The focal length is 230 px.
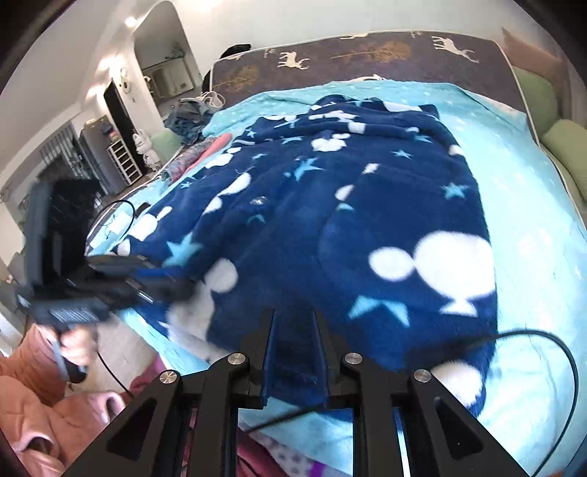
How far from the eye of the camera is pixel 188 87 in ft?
8.62

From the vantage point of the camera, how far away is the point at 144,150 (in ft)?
7.89

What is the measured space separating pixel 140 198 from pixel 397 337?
105.8 centimetres

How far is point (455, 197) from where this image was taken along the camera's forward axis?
0.506ft

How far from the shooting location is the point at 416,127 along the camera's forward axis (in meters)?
0.27

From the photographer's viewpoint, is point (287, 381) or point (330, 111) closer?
point (287, 381)

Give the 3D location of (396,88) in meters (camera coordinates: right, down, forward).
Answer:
(0.408, -0.677, 0.657)

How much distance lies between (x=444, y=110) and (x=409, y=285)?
865 mm

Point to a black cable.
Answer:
(543, 332)

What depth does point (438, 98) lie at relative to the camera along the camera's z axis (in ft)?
1.90

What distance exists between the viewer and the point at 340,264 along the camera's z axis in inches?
5.85

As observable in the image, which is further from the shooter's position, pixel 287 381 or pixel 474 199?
pixel 474 199

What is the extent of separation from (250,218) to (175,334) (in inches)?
4.85

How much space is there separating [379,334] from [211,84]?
1.83 meters

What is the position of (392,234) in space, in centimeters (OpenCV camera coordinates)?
(6.8, -1.6, 14.9)

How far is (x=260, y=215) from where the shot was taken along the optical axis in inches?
8.16

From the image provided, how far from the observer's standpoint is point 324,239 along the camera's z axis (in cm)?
16.7

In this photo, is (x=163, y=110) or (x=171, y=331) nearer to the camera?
(x=171, y=331)

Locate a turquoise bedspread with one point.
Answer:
(532, 176)

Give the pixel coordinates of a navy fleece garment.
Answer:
(385, 206)
